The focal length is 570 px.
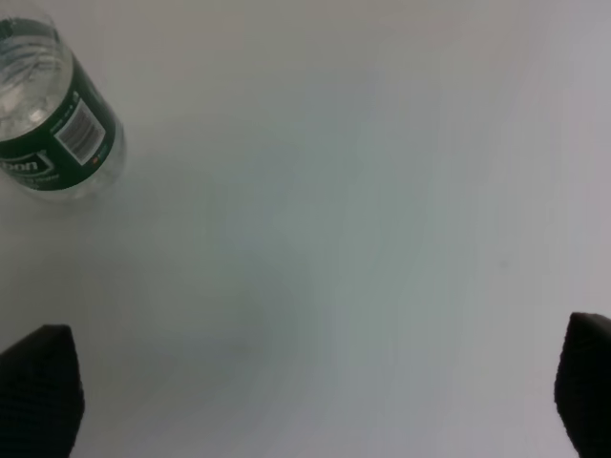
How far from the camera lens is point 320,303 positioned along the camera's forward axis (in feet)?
0.894

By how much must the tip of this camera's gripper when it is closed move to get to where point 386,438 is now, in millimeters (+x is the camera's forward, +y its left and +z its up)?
(129, -31, -58)

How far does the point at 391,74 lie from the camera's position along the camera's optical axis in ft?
1.036

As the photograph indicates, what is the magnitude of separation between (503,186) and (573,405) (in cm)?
18.8

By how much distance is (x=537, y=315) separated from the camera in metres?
0.266

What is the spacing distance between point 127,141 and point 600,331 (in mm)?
257

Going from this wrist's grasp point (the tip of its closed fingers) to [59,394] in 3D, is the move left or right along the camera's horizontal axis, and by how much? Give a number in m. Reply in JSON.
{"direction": "left", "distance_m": 0.051}

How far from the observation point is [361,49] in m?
0.323

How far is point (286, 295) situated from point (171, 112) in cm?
12.0

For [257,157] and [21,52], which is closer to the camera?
[21,52]

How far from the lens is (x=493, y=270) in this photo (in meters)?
0.273

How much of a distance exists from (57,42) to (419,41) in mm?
188

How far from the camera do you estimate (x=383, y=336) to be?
264mm

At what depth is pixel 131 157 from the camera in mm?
305

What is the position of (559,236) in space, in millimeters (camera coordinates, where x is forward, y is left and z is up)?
(279, -123, -2)

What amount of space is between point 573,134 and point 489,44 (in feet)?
0.222

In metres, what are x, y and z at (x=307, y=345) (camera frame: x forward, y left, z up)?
(0.265, -0.002, -0.052)

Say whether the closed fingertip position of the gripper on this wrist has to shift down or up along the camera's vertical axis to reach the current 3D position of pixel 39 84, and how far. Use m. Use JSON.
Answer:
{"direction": "up", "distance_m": 0.089}

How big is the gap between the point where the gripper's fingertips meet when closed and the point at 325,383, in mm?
144

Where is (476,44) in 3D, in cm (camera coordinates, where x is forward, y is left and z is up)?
(32.0, -9.6, 10.4)

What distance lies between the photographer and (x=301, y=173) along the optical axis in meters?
0.297

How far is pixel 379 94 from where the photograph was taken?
31.2cm

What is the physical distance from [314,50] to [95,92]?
122 mm
